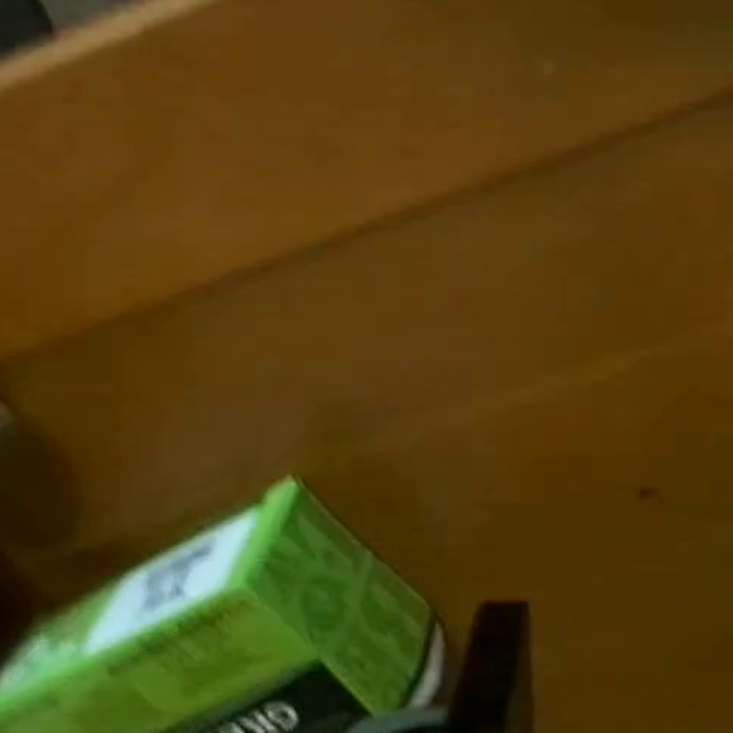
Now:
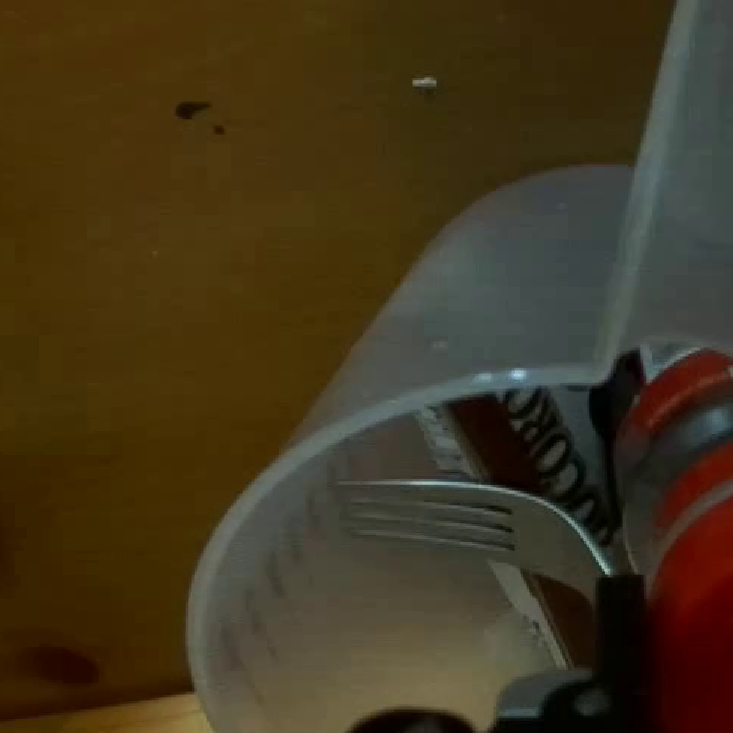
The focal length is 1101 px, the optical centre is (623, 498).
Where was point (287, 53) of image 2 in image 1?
[706, 459]
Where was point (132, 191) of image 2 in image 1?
[605, 537]
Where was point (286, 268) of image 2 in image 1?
[691, 569]
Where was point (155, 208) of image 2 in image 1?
[617, 545]
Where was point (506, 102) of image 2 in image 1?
out of view
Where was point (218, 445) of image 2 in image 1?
[634, 674]
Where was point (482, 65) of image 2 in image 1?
out of view
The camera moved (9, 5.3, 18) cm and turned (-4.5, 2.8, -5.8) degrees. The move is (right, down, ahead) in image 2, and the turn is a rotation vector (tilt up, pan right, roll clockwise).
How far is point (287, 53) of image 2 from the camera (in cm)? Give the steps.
In image 1: (706, 459)
Lens distortion: small
Corrected for the turn = (706, 459) rotated by (4.5, -2.8, 5.8) degrees = (660, 378)
Parallax in x = 660 - 287 = 373 px
Pixels from centre = 660 - 623 = 37 px
Depth = (focal length * move right - pixels from centre * move ahead) / parallax = (1101 * 9 - 37 * 18) / 373 = (9909 - 666) / 373 = 9243 / 373 = 24.8 cm
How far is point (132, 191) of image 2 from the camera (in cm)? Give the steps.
In image 1: (605, 537)
Lens distortion: small
Corrected for the turn = (605, 537) rotated by (4.5, -2.8, 5.8) degrees = (552, 446)
Parallax in x = 552 - 132 = 420 px
Pixels from centre = 552 - 623 = -71 px
Depth = (focal length * move right - pixels from centre * move ahead) / parallax = (1101 * 9 - (-71) * 18) / 420 = (9909 - (-1278)) / 420 = 11187 / 420 = 26.6 cm
